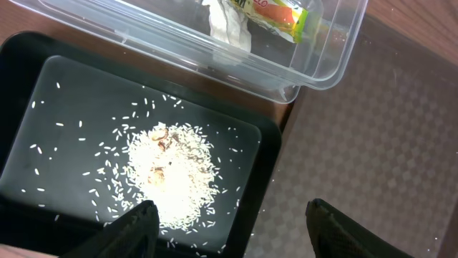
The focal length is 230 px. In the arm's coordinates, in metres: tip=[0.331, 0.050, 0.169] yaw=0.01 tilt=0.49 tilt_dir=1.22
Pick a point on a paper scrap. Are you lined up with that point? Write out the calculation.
Paper scrap: pixel (228, 26)
Going straight down, the gripper lands at: (201, 159)
Gap right in the picture ≈ 0.024 m
Gap up in the picture ≈ 0.139 m
Picture right, in the arm's axes = (cos(yaw), sin(yaw)) = (cos(0.01), sin(0.01)) = (1.000, 0.010)
Picture up, in the arm's axes = (-sin(yaw), cos(yaw)) = (-0.010, 1.000)
Move = gap right * picture right + gap up * picture up = 0.024 * (1.000, 0.010) + 0.139 * (-0.010, 1.000) = (0.023, 0.139) m
Goal = tip + move = (0.331, 0.050) + (0.023, 0.139) = (0.354, 0.189) m
Length of the move = sqrt(0.023^2 + 0.139^2) = 0.141 m
Lined up (within 0.02 m)? 0.141 >= 0.02, so no
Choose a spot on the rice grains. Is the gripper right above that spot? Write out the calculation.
Rice grains: pixel (172, 172)
Going straight down, the gripper lands at: (201, 159)
Gap right in the picture ≈ -0.032 m
Gap up in the picture ≈ -0.014 m
Picture right, in the arm's axes = (cos(yaw), sin(yaw)) = (cos(0.01), sin(0.01)) = (1.000, 0.010)
Picture up, in the arm's axes = (-sin(yaw), cos(yaw)) = (-0.010, 1.000)
Move = gap right * picture right + gap up * picture up = -0.032 * (1.000, 0.010) + (-0.014) * (-0.010, 1.000) = (-0.032, -0.014) m
Goal = tip + move = (0.331, 0.050) + (-0.032, -0.014) = (0.299, 0.036) m
Length of the move = sqrt((-0.032)^2 + (-0.014)^2) = 0.035 m
Lined up (within 0.02 m)? 0.035 >= 0.02, so no
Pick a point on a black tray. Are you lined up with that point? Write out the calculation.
Black tray: pixel (29, 68)
Going straight down, the gripper lands at: (201, 159)
Gap right in the picture ≈ -0.172 m
Gap up in the picture ≈ 0.094 m
Picture right, in the arm's axes = (cos(yaw), sin(yaw)) = (cos(0.01), sin(0.01)) = (1.000, 0.010)
Picture up, in the arm's axes = (-sin(yaw), cos(yaw)) = (-0.010, 1.000)
Move = gap right * picture right + gap up * picture up = -0.172 * (1.000, 0.010) + 0.094 * (-0.010, 1.000) = (-0.173, 0.092) m
Goal = tip + move = (0.331, 0.050) + (-0.173, 0.092) = (0.158, 0.142) m
Length of the move = sqrt((-0.173)^2 + 0.092^2) = 0.196 m
Lined up (within 0.02 m)? 0.196 >= 0.02, so no
